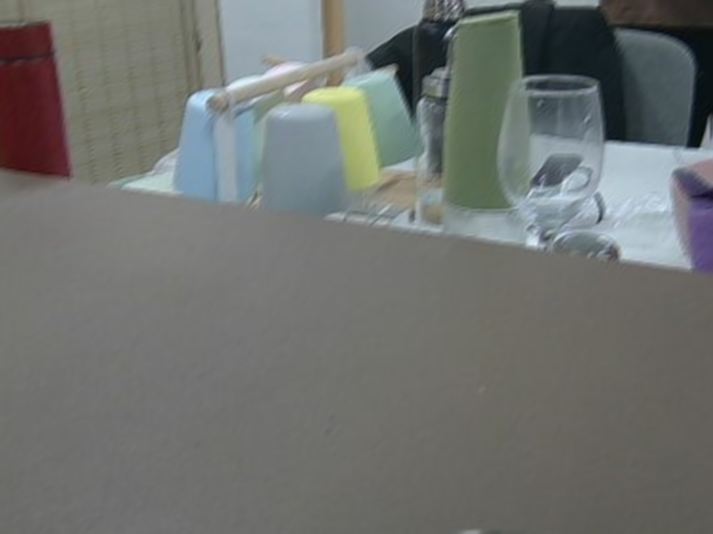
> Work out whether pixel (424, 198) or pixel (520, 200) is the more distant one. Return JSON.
{"result": "pixel (424, 198)"}
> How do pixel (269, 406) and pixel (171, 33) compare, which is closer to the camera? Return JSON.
{"result": "pixel (269, 406)"}
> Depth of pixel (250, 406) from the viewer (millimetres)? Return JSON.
{"result_mm": 411}
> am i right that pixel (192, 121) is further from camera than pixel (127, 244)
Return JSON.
{"result": true}
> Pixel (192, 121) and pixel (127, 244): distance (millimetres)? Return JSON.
{"result_mm": 181}
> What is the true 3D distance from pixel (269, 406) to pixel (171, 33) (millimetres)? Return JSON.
{"result_mm": 1674}
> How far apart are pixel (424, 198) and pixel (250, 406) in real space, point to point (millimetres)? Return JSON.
{"result_mm": 458}
